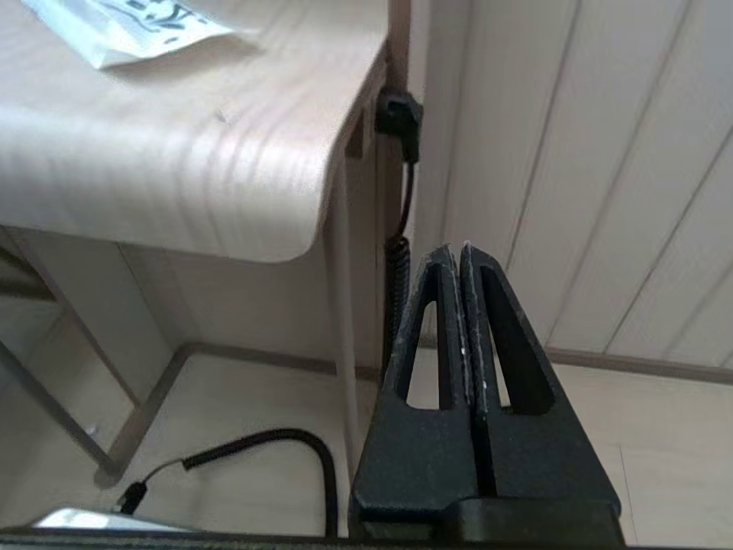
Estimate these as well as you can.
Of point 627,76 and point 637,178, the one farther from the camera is point 637,178.
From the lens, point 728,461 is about 34.5 inches away.
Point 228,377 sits 43.7 inches from the camera.
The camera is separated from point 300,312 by 39.2 inches.
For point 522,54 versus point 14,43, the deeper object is point 522,54.
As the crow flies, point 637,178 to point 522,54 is 10.4 inches.
